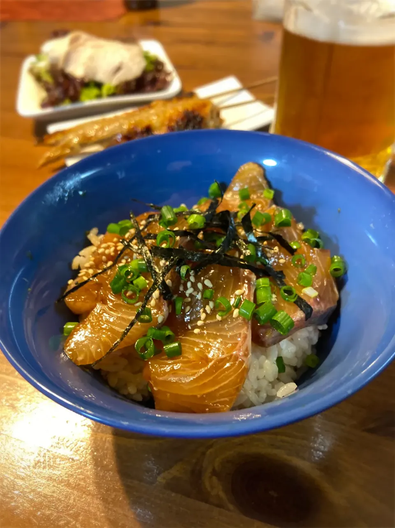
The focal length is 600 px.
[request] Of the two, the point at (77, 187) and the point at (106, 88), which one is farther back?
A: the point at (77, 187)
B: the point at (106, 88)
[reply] B
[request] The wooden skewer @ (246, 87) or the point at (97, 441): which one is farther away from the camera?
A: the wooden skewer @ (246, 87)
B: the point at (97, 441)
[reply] A
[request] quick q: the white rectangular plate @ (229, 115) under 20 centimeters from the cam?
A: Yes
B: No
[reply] B
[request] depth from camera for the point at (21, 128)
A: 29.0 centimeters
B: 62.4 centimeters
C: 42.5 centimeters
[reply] C
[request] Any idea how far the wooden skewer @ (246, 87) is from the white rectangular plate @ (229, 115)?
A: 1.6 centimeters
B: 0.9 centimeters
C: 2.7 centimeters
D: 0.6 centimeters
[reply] C
